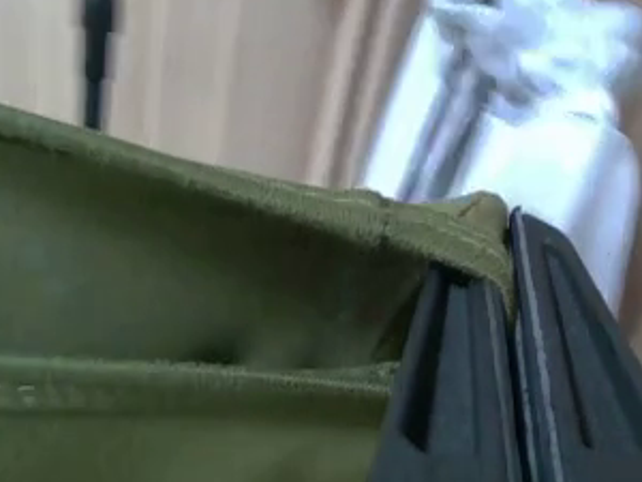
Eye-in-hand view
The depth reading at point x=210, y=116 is 823 mm.
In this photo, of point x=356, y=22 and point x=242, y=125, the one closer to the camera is point x=356, y=22.
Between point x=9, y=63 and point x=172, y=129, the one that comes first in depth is point x=172, y=129.
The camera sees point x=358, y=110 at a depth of 698 mm.
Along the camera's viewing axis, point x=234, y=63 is 764 mm out.
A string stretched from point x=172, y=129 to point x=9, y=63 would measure 310 mm.
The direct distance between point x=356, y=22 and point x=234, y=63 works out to 156 mm.
